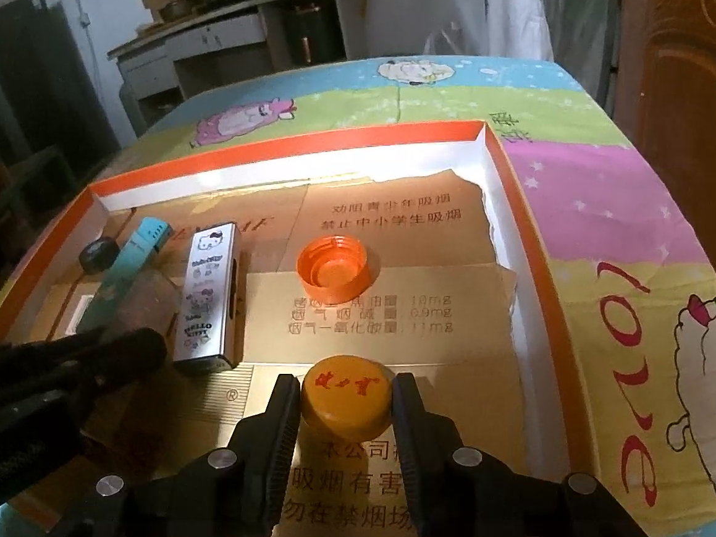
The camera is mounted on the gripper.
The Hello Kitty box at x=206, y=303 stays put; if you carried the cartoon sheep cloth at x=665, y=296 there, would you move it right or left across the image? Left
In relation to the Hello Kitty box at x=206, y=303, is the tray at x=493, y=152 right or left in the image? Right
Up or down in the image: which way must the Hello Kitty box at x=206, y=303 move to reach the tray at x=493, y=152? Up
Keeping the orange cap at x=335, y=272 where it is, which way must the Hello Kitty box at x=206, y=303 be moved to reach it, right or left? Right
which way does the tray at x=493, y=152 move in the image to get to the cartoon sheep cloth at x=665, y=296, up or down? Down
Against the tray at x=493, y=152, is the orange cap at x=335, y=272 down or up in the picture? Down
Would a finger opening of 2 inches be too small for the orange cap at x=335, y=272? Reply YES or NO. NO
